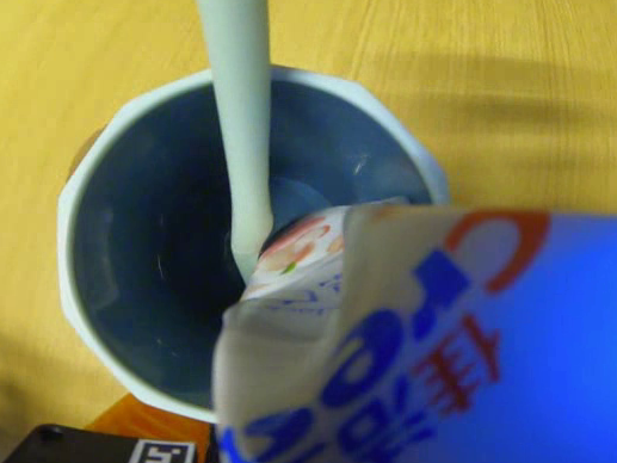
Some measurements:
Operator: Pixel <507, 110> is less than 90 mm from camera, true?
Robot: No.
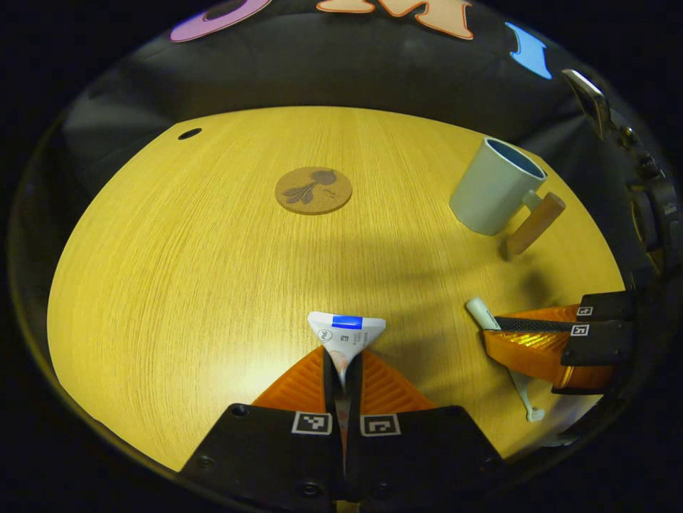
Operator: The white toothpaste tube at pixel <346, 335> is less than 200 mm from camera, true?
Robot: Yes.
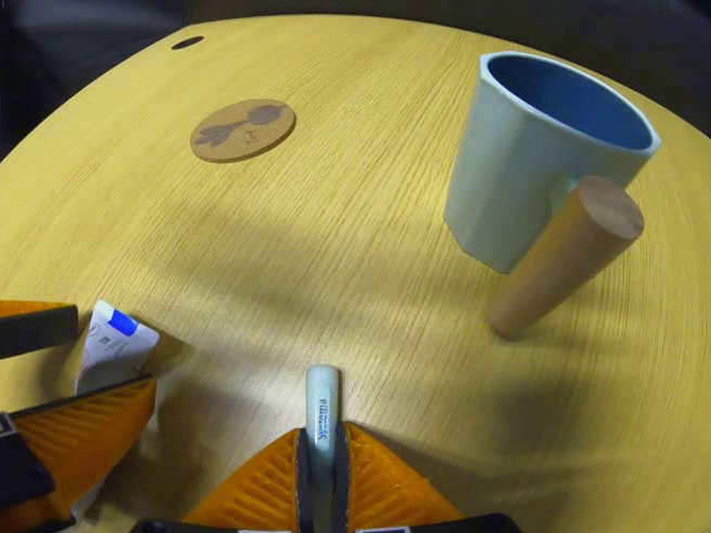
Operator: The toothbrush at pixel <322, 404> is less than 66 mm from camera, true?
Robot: No.
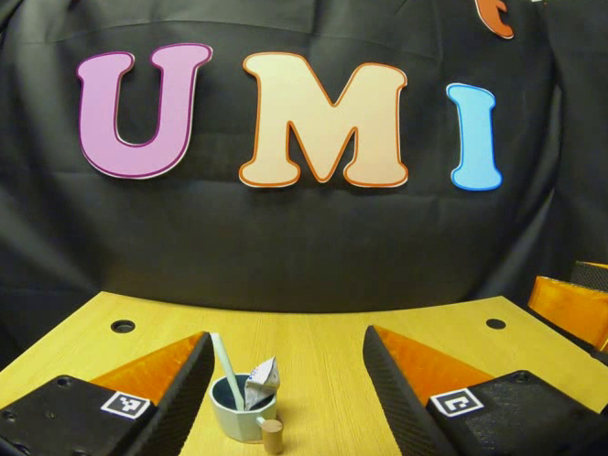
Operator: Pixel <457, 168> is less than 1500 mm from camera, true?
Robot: Yes.
